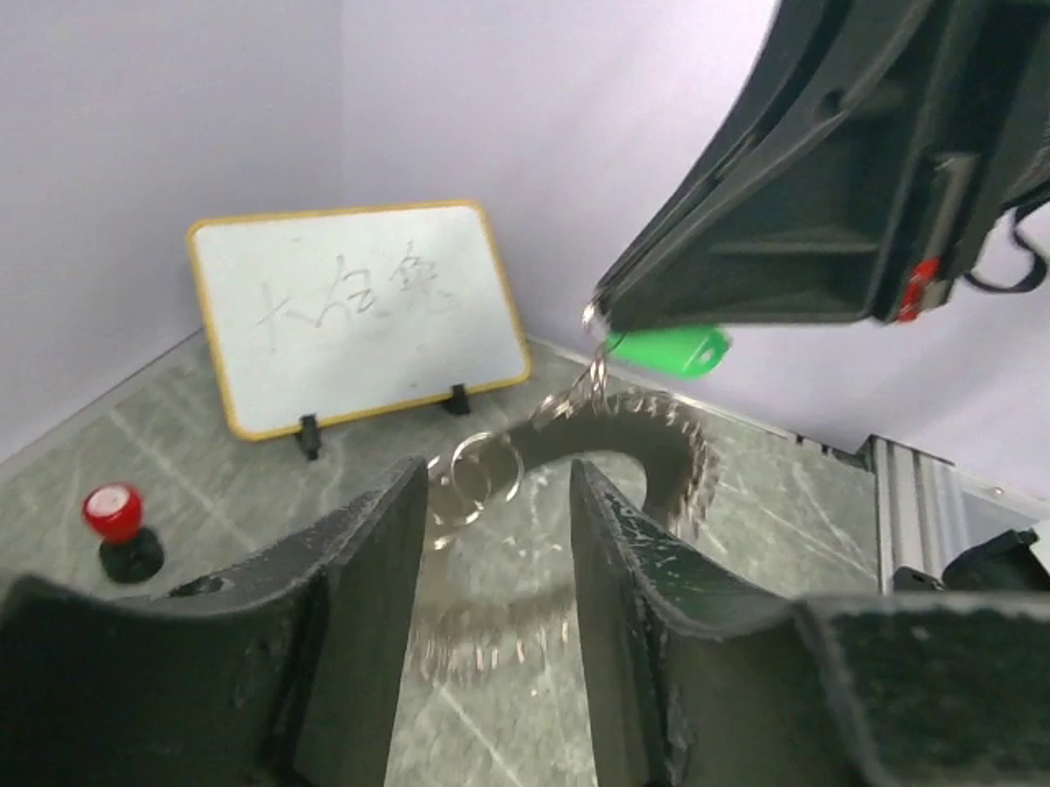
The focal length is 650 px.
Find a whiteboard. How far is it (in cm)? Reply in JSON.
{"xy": [345, 315], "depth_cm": 61.9}
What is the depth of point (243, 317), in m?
0.579
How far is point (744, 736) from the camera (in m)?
0.040
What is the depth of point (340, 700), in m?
0.080
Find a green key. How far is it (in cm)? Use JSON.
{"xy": [686, 351], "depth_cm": 21.4}
